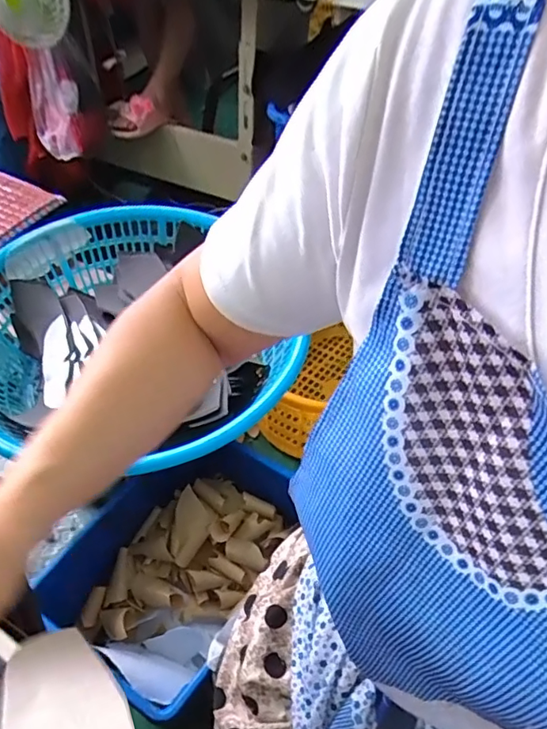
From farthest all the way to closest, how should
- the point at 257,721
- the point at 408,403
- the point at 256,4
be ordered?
the point at 256,4, the point at 257,721, the point at 408,403

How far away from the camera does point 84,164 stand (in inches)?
65.46

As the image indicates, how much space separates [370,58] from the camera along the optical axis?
24.4 centimetres

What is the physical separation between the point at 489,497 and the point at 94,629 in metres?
0.70

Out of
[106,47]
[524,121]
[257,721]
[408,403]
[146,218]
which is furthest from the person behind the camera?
[106,47]

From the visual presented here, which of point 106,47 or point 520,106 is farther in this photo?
point 106,47

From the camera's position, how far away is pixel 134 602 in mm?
749

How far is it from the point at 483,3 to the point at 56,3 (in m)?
1.37

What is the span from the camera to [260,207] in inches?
12.26

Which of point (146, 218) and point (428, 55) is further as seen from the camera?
point (146, 218)

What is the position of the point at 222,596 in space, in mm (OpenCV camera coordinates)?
(-80, 361, 747)

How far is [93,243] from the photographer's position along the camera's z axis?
3.188ft

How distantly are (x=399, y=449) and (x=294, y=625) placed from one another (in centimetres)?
26.1

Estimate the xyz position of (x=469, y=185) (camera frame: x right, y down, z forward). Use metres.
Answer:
(0.070, -0.059, 0.222)

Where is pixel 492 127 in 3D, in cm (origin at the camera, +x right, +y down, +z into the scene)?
(7.4, -7.6, 21.7)

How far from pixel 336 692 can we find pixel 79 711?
22.2 cm

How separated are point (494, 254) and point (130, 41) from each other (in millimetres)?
2396

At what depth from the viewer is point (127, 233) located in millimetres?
975

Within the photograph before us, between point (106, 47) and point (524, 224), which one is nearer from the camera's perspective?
point (524, 224)

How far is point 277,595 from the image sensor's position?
17.49 inches

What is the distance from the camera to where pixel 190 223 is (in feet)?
3.16

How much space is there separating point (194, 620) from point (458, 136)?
72.6 centimetres

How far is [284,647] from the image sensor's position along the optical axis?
16.80 inches
